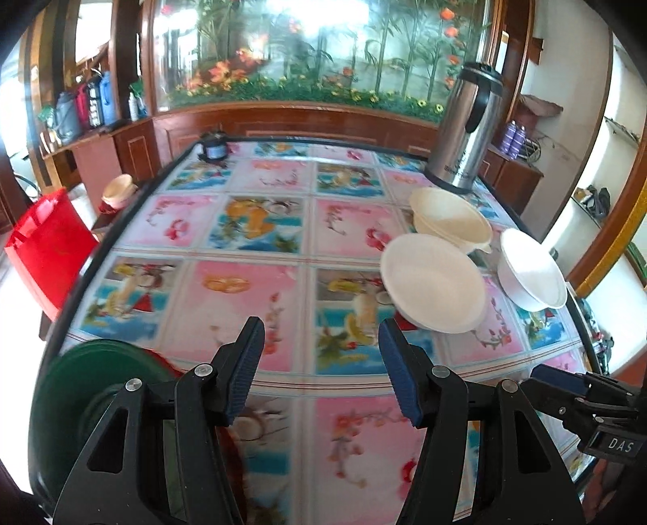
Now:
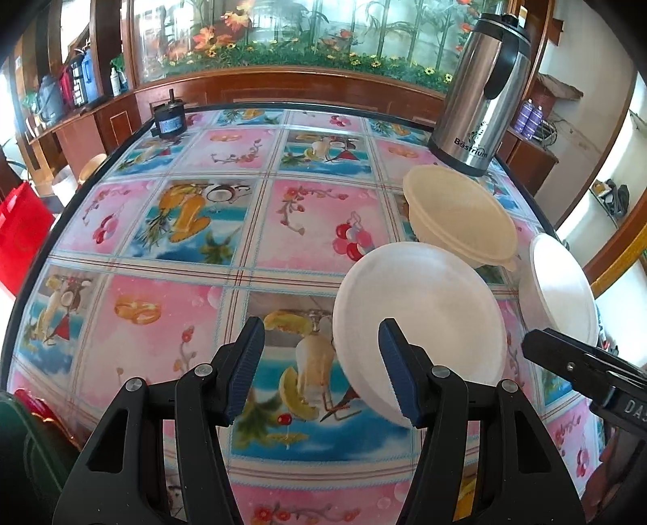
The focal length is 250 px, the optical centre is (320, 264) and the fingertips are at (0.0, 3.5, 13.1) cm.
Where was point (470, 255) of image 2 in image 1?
[458, 243]
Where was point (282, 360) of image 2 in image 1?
[345, 309]
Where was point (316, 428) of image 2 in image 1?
[373, 350]
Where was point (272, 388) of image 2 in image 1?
[340, 326]
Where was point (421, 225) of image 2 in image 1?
[423, 225]
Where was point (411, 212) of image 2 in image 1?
[415, 218]
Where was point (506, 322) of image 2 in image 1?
[490, 290]
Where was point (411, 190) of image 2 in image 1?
[414, 203]
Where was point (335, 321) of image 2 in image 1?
[376, 285]
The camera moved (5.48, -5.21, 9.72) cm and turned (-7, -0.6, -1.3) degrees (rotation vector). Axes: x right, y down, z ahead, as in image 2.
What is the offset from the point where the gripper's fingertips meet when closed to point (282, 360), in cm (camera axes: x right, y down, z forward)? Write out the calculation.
In image 1: (345, 309)
Lens distortion: too large to triangulate
Depth ≈ 16.5 cm
Right of the camera ≈ -2.7 cm
Down from the camera ≈ 6.8 cm
Offset = (right, down, depth) - fingertips = (-2.7, 6.8, 16.5) - (0.0, 3.5, 13.1) = (-2.7, 3.3, 3.4) cm
Between the fingers? no
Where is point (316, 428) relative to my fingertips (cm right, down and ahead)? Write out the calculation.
In image 1: (373, 350)
Lens distortion: too large to triangulate
Depth ≈ 13.9 cm
Right of the camera ≈ -0.3 cm
Down from the camera ≈ 10.8 cm
Offset = (right, down, depth) - fingertips = (-0.3, 10.8, 13.9) - (0.0, 3.5, 13.1) = (-0.3, 7.3, 0.8) cm
Between the fingers? no
